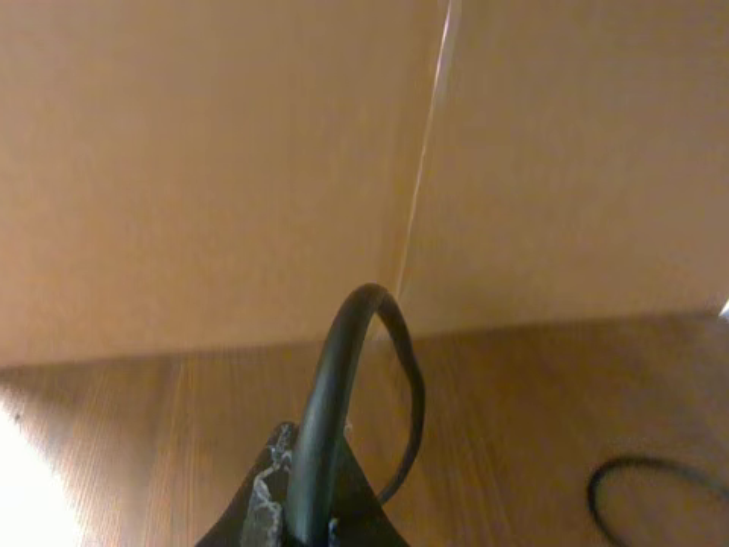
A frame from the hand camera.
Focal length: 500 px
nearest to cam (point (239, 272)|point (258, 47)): point (258, 47)
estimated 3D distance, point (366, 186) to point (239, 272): 140 millimetres
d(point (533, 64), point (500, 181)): 101 millimetres
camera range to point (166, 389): 461 millimetres
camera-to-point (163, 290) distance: 438 millimetres
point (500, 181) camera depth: 459 millimetres
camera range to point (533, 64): 399 millimetres
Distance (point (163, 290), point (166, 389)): 100 millimetres
